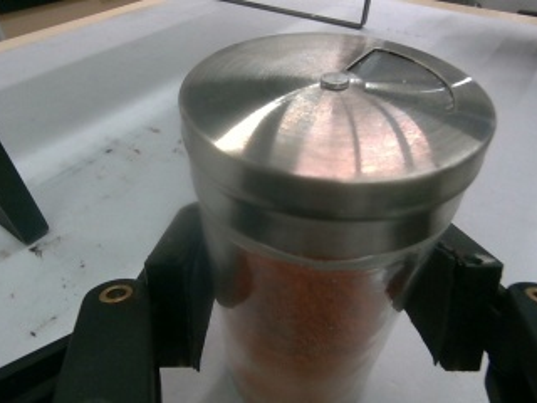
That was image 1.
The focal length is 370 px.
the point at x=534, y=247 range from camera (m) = 0.167
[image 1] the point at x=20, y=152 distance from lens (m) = 0.214
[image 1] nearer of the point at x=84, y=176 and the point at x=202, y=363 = point at x=202, y=363
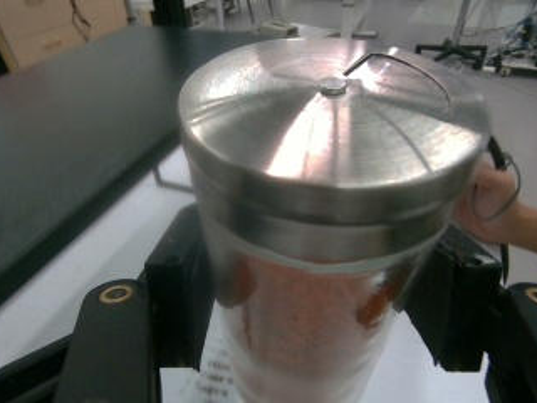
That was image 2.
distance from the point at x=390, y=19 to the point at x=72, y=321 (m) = 4.009
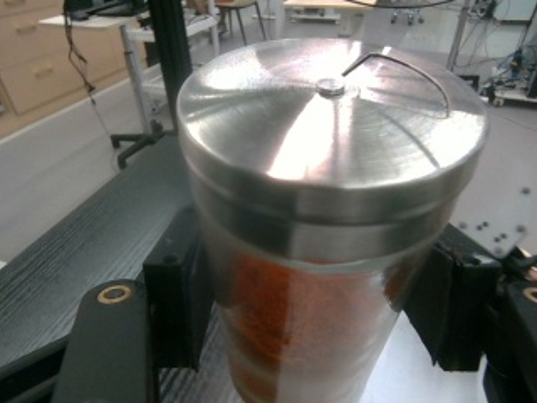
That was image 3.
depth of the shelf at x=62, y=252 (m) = 0.250
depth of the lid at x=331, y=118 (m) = 0.058
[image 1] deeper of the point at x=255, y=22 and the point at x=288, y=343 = point at x=255, y=22
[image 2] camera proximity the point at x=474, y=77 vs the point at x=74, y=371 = point at x=74, y=371
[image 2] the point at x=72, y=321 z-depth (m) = 0.369
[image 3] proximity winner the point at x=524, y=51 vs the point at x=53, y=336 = point at x=53, y=336
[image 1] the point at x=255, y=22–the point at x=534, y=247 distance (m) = 0.339
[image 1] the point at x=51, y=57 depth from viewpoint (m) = 0.315
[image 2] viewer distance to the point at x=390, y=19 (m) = 3.594
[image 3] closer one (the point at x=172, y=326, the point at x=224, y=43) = point at x=172, y=326
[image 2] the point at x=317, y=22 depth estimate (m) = 3.437
